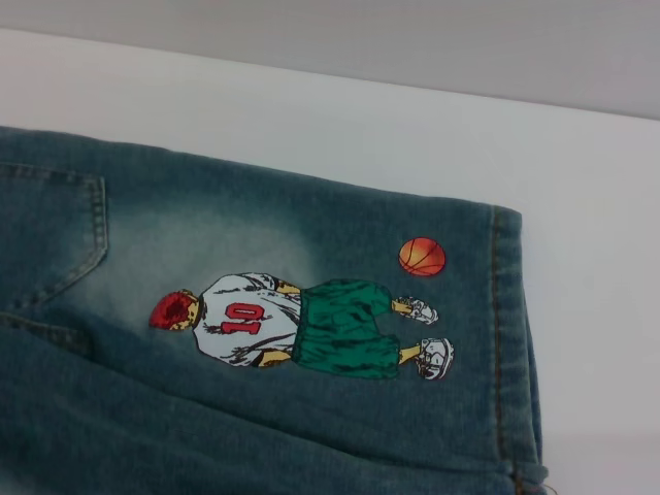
What distance separates the surface at (502,218) from the camera?
(A) 38.4 centimeters
(B) 21.3 centimeters
Answer:
(A) 38.4 centimeters
Calculate the distance from the surface at (122,301) to the surface at (600,202).
(A) 17.9 centimeters
(B) 29.9 centimeters
Answer:
(B) 29.9 centimeters
Need to know how much deeper the surface at (57,179) is than the surface at (245,358).
(A) 4.3 centimeters
(B) 7.7 centimeters
(C) 13.7 centimeters
Answer:
(B) 7.7 centimeters
Tell me how far into the scene the surface at (122,301) sits, measured from the camera.
(A) 35.8 centimeters
(B) 78.5 centimeters
(C) 171.9 centimeters
Answer:
(A) 35.8 centimeters
The surface at (502,218) to the surface at (400,213), how far?
(A) 6.2 centimeters
(B) 1.4 centimeters
(C) 0.6 centimeters
(D) 2.9 centimeters
Answer:
(A) 6.2 centimeters
At what distance from the camera does the surface at (254,256) appear?
(A) 76.1 centimeters
(B) 37.7 centimeters
Answer:
(B) 37.7 centimeters
Find the real distance, not the image one, between the surface at (254,256) and the surface at (57,179).
(A) 14.6 centimeters
(B) 26.7 centimeters
Answer:
(A) 14.6 centimeters
How far back from the lens is the surface at (600,202)?
(A) 22.6 centimeters
(B) 40.1 centimeters
(C) 125.9 centimeters
(D) 71.0 centimeters
Answer:
(B) 40.1 centimeters
